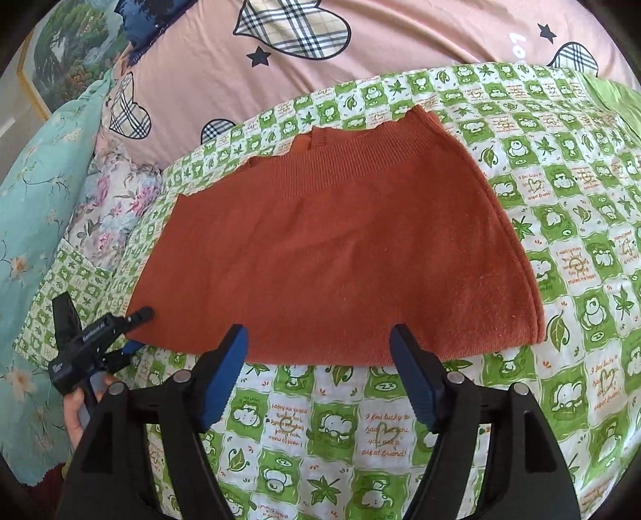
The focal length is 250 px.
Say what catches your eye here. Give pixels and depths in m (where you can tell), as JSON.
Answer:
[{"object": "pink quilt", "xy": [400, 36]}, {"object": "green-and-white patterned sheet", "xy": [521, 168]}, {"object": "floral pillow", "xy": [116, 199], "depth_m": 0.513}]

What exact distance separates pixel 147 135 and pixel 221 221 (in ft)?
1.484

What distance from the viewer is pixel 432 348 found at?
0.141 m

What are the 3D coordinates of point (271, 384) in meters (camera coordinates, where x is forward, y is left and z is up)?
(0.192, 0.040, -0.104)

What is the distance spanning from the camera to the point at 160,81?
34.6cm

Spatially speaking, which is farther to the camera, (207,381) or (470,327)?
(470,327)

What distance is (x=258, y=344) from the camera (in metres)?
0.206

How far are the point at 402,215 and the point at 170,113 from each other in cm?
56.5

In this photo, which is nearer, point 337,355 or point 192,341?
point 337,355

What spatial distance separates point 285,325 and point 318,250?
79 mm

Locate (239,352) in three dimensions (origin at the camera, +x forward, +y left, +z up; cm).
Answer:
(10.2, 3.5, -4.0)

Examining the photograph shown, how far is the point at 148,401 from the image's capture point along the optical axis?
6.2 cm

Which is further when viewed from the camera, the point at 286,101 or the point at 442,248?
the point at 286,101

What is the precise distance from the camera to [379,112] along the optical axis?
317mm

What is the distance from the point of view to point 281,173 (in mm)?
317

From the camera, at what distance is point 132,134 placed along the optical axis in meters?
0.462

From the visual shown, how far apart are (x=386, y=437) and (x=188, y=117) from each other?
2.121 ft

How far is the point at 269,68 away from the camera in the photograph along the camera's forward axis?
13.31 inches
